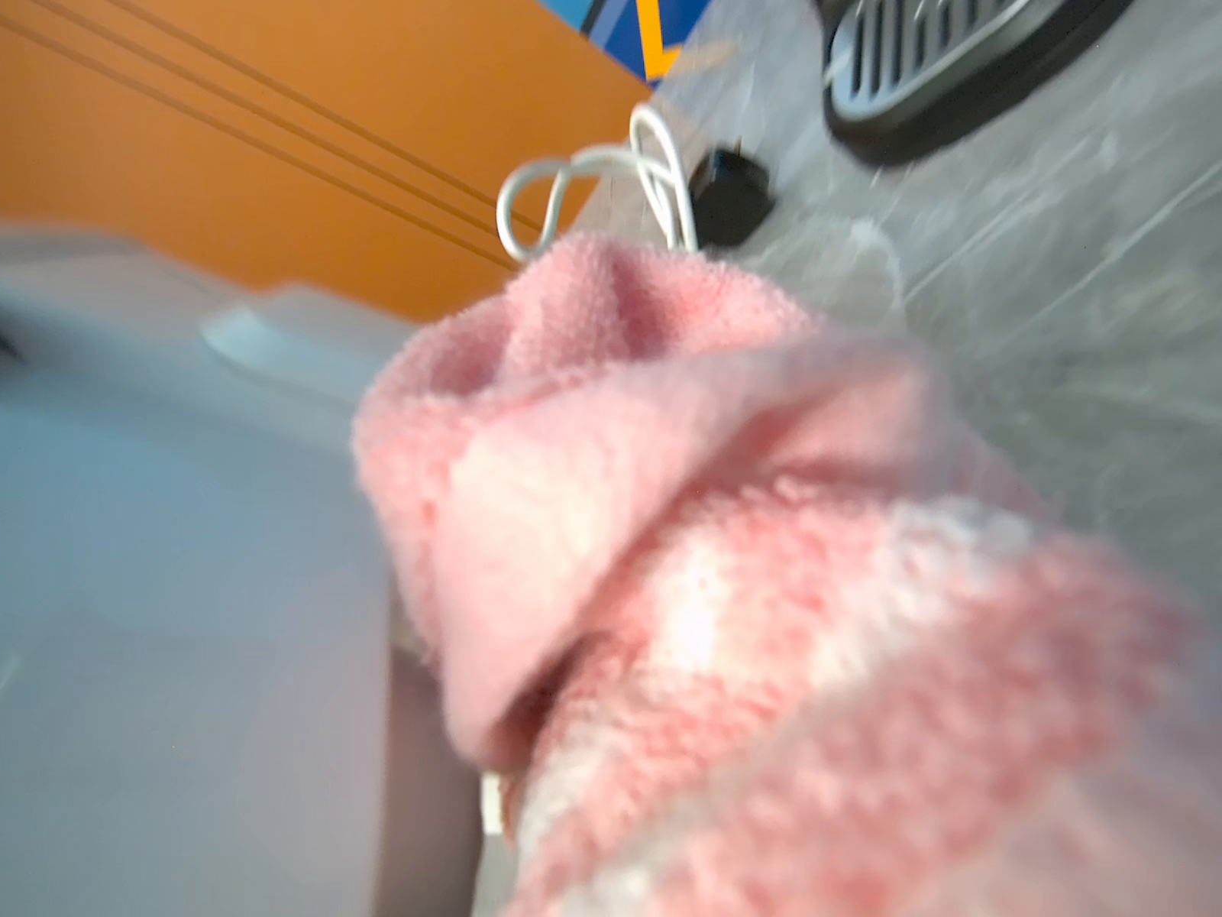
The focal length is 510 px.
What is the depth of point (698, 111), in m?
0.418
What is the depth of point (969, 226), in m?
0.187
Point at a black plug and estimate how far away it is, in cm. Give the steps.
Position in the image: (733, 202)
Endpoints: (692, 203), (769, 188)
Size in pixels = sqrt((769 - 692)^2 + (203 - 188)^2) = 78 px
True size: about 4.4 cm
Distance from the camera = focal length * true size / size in pixels = 510 * 4.4 / 78 = 28.8 cm
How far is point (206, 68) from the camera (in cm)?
49.5
